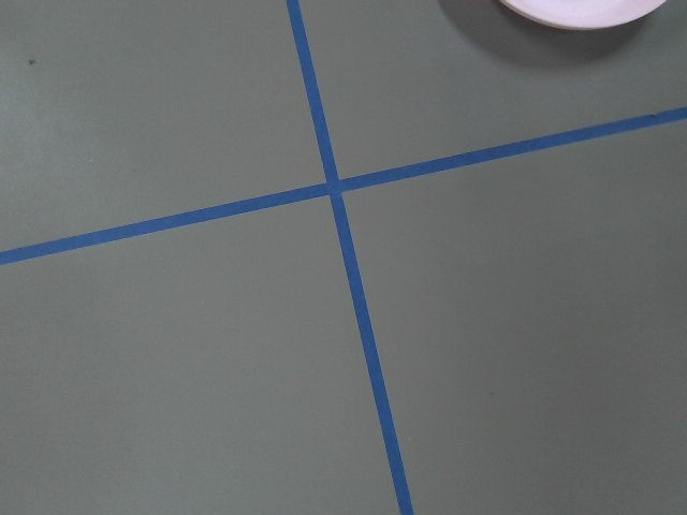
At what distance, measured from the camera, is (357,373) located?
38.2cm

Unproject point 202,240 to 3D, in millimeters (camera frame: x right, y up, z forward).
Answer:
(-110, 15, 388)

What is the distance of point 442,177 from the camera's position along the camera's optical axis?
0.40 meters

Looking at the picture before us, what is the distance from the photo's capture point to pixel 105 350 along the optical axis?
1.241ft

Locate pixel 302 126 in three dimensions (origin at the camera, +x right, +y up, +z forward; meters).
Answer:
(-0.033, 0.107, 0.399)

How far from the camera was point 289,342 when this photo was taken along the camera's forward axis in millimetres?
382

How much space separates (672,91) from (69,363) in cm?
52.8

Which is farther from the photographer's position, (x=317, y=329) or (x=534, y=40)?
(x=534, y=40)

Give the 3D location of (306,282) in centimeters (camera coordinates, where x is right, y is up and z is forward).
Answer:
(-2.9, -1.8, 38.7)

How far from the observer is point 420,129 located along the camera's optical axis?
401 mm

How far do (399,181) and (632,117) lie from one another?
200 mm

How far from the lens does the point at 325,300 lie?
0.39 metres

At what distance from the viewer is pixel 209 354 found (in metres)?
0.38

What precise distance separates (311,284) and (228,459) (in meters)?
0.14

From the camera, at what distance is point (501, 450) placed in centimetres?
38.0

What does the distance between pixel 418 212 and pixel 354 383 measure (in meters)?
0.14

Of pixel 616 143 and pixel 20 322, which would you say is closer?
pixel 20 322

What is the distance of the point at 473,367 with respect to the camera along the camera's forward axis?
1.262 feet

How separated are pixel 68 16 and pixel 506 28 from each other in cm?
35.9

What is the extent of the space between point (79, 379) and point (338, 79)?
308 millimetres
